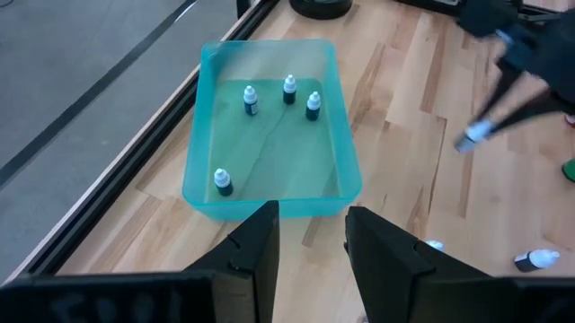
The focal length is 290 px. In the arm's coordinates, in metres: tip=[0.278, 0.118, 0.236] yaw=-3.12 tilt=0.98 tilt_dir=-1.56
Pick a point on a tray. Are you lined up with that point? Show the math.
Tray: at (206, 194)
Going straight down, the gripper lands at: (296, 315)
Offset right in the picture ≈ -0.112 m
Offset up in the picture ≈ 0.134 m
Picture right, in the arm's axes = (cos(yaw), sin(yaw)) = (cos(-3.12), sin(-3.12)) = (-1.000, -0.022)
Picture up, in the arm's axes = (-sin(yaw), cos(yaw)) = (0.022, -1.000)
Move = offset right × picture right + offset up × picture up = -0.112 × (-1.000, -0.022) + 0.134 × (0.022, -1.000) = (0.115, -0.132) m
Goal = tip + move = (0.278, 0.118) + (0.115, -0.132) = (0.393, -0.014) m
Distance to move = √(0.115² + (-0.132)²) = 0.175 m
Lined up (within 0.02 m)? 0.175 ≥ 0.02, so no
